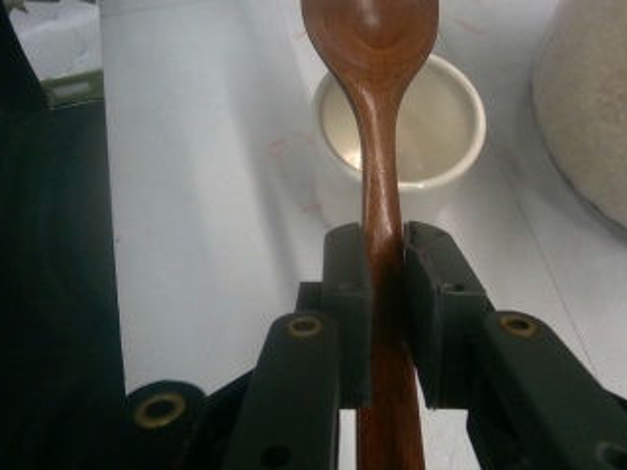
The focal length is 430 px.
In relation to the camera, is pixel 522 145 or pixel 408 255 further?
pixel 522 145

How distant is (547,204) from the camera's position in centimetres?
21.0

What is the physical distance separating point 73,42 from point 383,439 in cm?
116.0

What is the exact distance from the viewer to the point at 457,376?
7.4 cm

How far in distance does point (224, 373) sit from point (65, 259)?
0.555ft

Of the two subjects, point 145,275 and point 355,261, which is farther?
point 145,275

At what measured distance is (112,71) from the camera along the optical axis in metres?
0.25

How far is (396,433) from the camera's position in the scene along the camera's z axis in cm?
8.1

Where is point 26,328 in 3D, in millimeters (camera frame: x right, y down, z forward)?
(-180, 59, 282)

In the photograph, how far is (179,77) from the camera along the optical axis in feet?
0.81

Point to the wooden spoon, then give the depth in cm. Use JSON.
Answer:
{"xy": [377, 147], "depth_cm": 10.2}

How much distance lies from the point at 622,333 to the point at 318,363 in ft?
0.62

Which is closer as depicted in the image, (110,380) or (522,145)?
(522,145)

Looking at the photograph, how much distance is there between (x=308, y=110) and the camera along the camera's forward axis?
237 mm

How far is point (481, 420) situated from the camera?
0.07m

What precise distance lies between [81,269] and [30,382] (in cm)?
7.4

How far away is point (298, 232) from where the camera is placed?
0.21 metres

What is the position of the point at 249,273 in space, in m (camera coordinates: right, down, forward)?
(-0.030, 0.018, 0.204)
